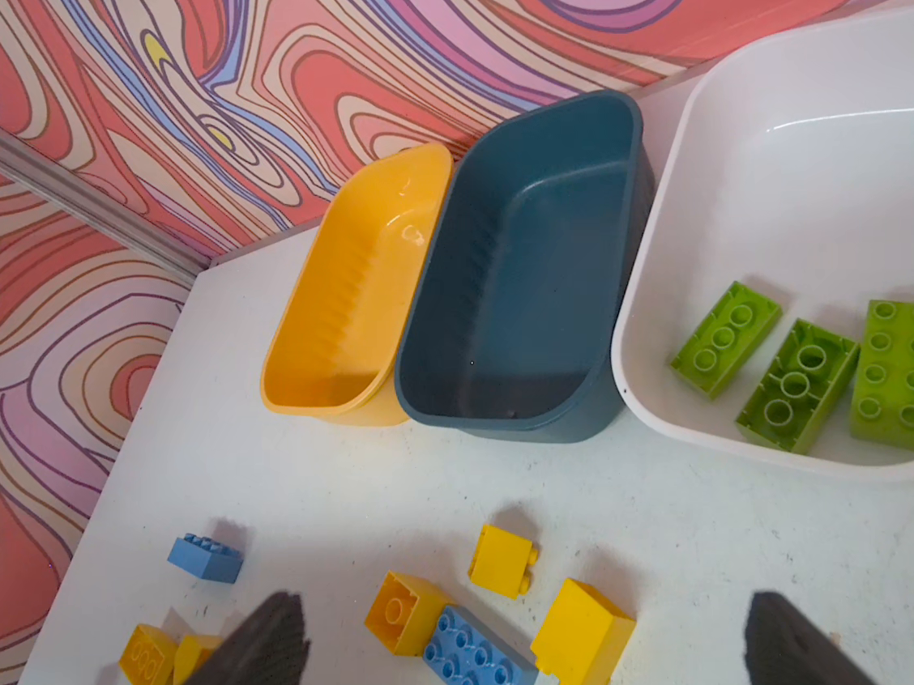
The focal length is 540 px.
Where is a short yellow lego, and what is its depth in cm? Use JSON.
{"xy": [582, 636], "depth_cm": 27.1}
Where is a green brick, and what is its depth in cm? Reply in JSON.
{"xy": [901, 346], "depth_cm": 26.0}
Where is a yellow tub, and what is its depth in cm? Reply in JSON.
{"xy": [339, 332], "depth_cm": 53.8}
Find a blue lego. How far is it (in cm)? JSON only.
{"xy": [480, 666], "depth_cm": 30.4}
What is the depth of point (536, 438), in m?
0.34
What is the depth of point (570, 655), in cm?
27.0
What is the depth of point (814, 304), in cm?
31.0
